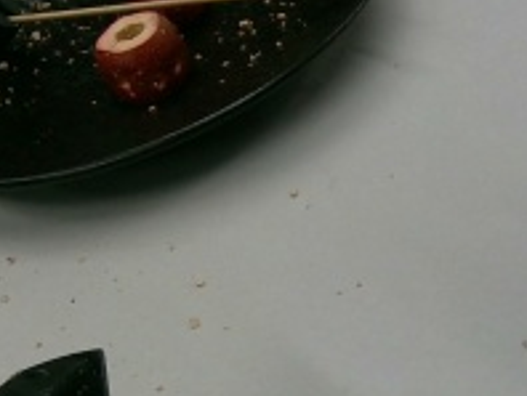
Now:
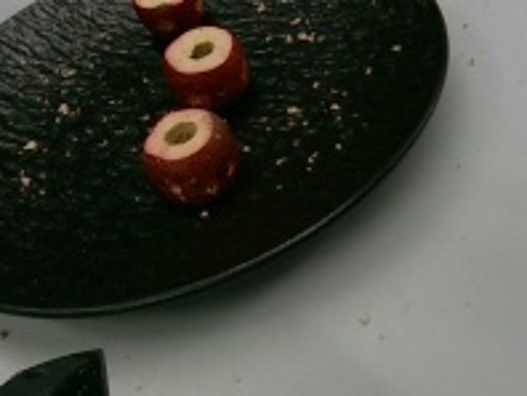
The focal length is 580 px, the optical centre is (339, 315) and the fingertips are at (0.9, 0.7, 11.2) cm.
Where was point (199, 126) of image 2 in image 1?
[147, 25]
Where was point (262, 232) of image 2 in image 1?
[197, 111]
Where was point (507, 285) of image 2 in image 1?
[430, 158]
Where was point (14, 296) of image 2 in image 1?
out of view
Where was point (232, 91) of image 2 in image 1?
[188, 10]
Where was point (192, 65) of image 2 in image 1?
out of view
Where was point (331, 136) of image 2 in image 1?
[273, 38]
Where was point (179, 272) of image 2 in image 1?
[118, 145]
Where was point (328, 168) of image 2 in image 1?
[267, 62]
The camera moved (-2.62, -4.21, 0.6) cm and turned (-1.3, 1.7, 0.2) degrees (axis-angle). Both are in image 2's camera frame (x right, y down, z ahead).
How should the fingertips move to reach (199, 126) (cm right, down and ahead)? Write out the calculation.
In image 1: (147, 25)
Lens distortion: small
Corrected for the turn = (147, 25) rotated by (1.3, -1.7, -0.2) degrees = (124, 6)
Disparity in y = 6 - 126 = -120 px
Pixels from centre = 6 - 315 = -309 px
Depth = (focal length * move down - pixels from centre * move ahead) / disparity = (580 * (-4.21) - (-309) * 0.6) / (-120) = (-2441.8 - (-185.4)) / (-120) = -2256.4 / (-120) = 18.8 cm
Right of the camera = (x - centre x) * depth / focal length = (199 - 339) * 18.8 / 580 = -4.5 cm
Down from the camera = (y - centre y) * depth / focal length = (126 - 315) * 18.8 / 580 = -6.1 cm
From the fingertips = (right, down, depth) - fingertips = (-4.5, -6.1, 18.8) - (0.9, 0.7, 11.2) = (-5.4, -6.8, 7.6) cm
Between the fingers? no
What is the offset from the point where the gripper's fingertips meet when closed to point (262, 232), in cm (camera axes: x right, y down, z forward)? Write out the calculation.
In image 1: (197, 111)
Lens distortion: small
Corrected for the turn = (197, 111) rotated by (1.3, -1.7, -0.2) degrees = (177, 95)
Disparity in y = 95 - 232 = -137 px
Pixels from centre = 95 - 315 = -220 px
Depth = (focal length * move down - pixels from centre * move ahead) / disparity = (580 * (-4.21) - (-220) * 0.6) / (-137) = (-2441.8 - (-132)) / (-137) = -2309.8 / (-137) = 16.9 cm
Right of the camera = (x - centre x) * depth / focal length = (262 - 339) * 16.9 / 580 = -2.2 cm
Down from the camera = (y - centre y) * depth / focal length = (232 - 315) * 16.9 / 580 = -2.4 cm
From the fingertips = (right, down, depth) - fingertips = (-2.2, -2.4, 16.9) - (0.9, 0.7, 11.2) = (-3.1, -3.1, 5.7) cm
Between the fingers? no
